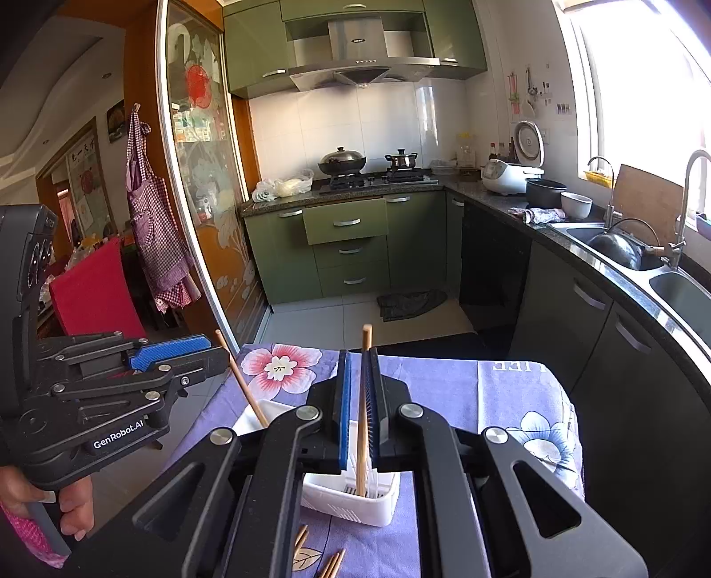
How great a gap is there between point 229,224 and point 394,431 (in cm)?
161.6

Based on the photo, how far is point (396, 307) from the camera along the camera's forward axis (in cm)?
183.2

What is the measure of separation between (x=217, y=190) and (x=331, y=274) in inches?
35.65

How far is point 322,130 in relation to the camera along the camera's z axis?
179.7 centimetres

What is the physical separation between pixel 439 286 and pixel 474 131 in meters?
1.270

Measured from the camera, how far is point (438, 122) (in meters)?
1.784

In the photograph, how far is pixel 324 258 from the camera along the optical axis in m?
1.731

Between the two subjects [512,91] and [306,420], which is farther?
[512,91]

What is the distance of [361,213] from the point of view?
58.94 inches

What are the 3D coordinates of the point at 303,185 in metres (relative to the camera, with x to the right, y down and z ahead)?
(-0.339, -0.732, 1.742)

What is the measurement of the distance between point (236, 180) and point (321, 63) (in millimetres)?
924

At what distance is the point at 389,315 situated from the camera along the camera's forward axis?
70.25 inches

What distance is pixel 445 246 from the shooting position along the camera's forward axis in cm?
170.7

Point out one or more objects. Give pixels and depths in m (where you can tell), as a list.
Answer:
- sink counter (581, 249): 0.575 m
- red chair (96, 289)
- white slotted utensil tray (351, 498): 0.149 m
- stove (378, 178): 1.748 m

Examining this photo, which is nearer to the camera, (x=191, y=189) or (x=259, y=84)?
(x=191, y=189)

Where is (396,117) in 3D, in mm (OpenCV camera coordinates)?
(332, -1347, 1766)

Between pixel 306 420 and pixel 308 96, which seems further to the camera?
pixel 308 96

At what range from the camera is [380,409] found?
0.079 metres
